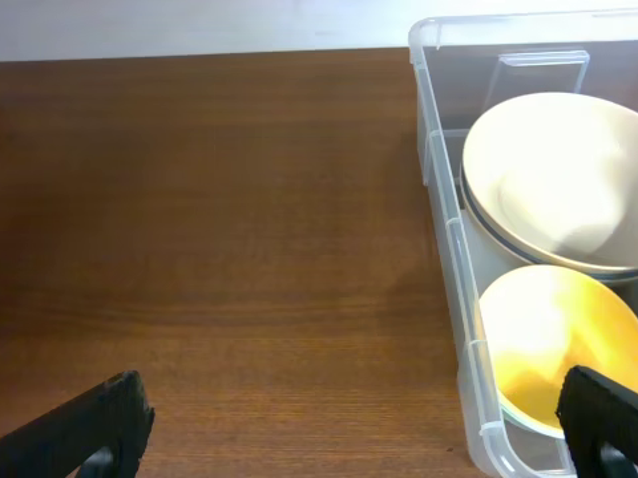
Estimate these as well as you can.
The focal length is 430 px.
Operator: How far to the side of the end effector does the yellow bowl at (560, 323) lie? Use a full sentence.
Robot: The side-to-side move that centers the gripper on the yellow bowl at (560, 323) is 16.2 centimetres to the right.
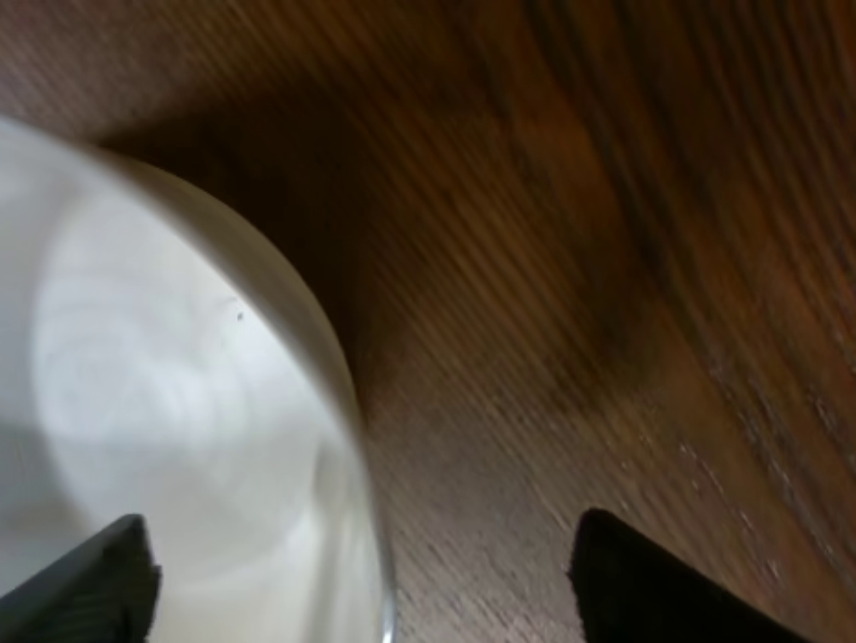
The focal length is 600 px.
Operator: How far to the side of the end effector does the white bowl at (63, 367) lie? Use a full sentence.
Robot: The side-to-side move that centers the gripper on the white bowl at (63, 367) is 6.1 centimetres to the left.
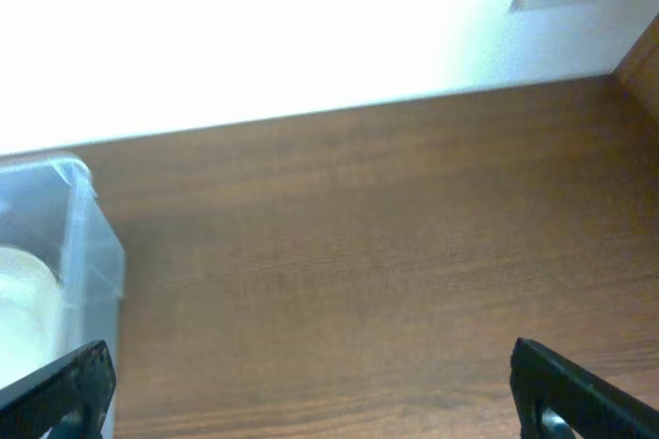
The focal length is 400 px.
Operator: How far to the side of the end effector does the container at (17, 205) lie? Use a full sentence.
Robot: The side-to-side move that centers the gripper on the container at (17, 205) is 29.3 centimetres to the left.
